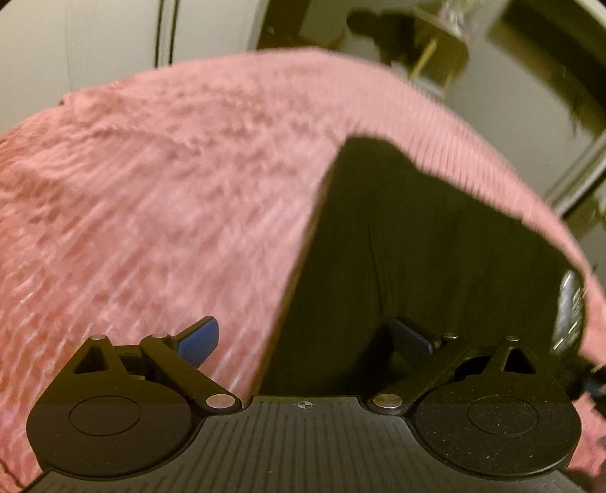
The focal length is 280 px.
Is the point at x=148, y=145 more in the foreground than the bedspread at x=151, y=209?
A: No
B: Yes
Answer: A
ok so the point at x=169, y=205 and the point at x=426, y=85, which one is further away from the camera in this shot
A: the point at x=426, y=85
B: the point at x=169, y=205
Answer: A
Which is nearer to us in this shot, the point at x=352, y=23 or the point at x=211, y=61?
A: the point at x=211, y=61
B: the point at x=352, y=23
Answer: A
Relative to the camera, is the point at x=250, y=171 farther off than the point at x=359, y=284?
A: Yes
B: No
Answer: A
